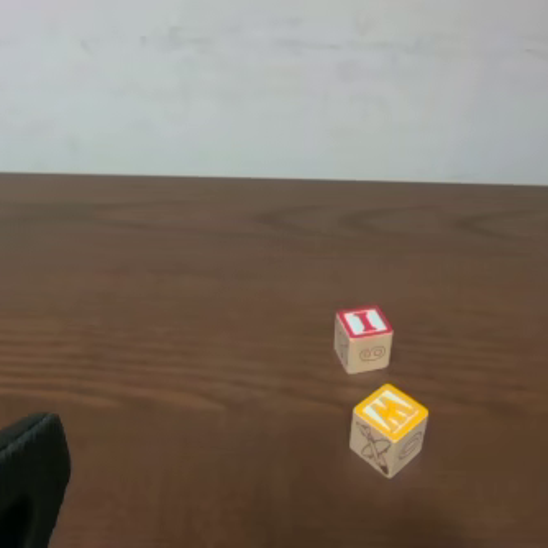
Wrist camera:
How far is the yellow cube at (389, 419) from where the picture was taken? Answer in a sentence.
In this image, the depth of the yellow cube at (389, 419) is roughly 27.6cm.
How far do I need to slide sideways to line up with the yellow cube at (389, 419)? Answer in a sentence.
Measured sideways from the fingers, the position of the yellow cube at (389, 419) is 4.3cm to the right.
